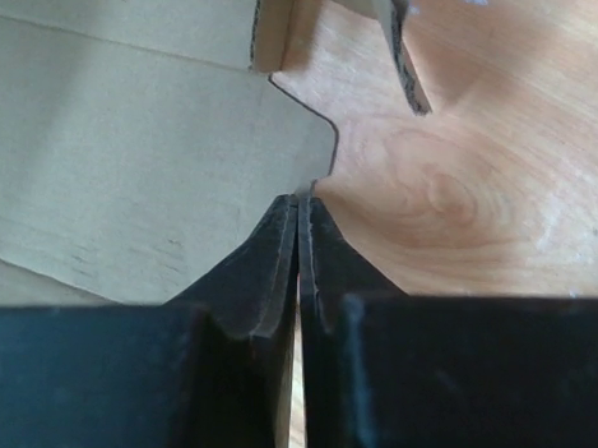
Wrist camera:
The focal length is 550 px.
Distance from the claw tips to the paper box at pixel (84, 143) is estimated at sixty-nine millimetres.
